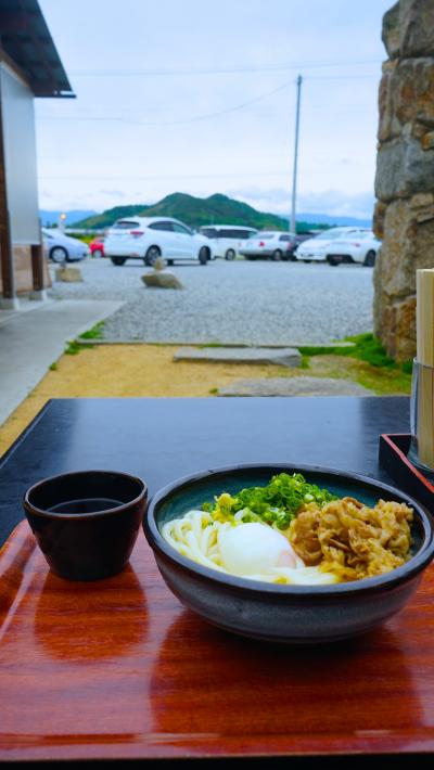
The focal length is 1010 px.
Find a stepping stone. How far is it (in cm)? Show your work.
Location: (294, 387)
Opposite edges: (220, 387), (374, 394)
Apparent span = sqrt((374 - 220)^2 + (394 - 387)^2) = 154 px
Physical span ≈ 65.0 cm
Depth = focal length * physical span / apparent span = 1010 * 65.0 / 154 = 426.3 cm
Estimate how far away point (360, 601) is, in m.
1.438
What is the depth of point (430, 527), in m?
1.520
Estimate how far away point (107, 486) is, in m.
1.682
